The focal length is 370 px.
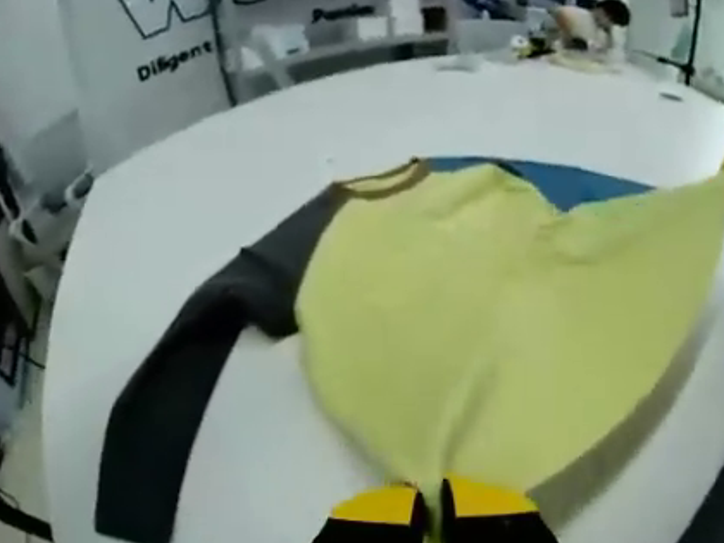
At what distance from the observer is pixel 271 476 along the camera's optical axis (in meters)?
0.210

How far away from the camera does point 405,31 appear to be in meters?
2.126

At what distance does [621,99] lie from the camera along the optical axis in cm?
74.7

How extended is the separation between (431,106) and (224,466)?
69.5 cm

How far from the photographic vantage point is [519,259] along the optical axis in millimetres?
298

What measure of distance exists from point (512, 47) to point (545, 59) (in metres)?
0.149

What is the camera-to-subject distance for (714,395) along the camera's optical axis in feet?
0.581

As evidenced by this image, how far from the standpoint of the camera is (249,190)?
0.501 m

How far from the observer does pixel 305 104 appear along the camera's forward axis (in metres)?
0.797

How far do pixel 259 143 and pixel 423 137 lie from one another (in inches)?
11.91

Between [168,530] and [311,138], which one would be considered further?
[311,138]

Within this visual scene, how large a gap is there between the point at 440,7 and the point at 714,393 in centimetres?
325.3

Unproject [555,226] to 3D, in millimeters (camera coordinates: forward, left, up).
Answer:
(314, -183, 47)

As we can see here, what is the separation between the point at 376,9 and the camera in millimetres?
2152

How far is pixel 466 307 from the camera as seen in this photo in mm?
264

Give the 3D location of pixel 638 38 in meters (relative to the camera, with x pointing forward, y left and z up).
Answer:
(3.055, -3.380, 3.285)

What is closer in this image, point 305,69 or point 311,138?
point 311,138

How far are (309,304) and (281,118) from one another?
1.907 feet

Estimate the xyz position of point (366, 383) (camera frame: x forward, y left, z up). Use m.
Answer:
(0.241, -0.002, -0.075)

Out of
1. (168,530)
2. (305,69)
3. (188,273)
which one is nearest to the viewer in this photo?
(168,530)

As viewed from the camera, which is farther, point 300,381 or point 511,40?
point 511,40

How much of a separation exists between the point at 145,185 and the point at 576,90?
1.049 metres

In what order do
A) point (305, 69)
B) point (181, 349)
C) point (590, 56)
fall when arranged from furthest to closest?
point (305, 69), point (590, 56), point (181, 349)
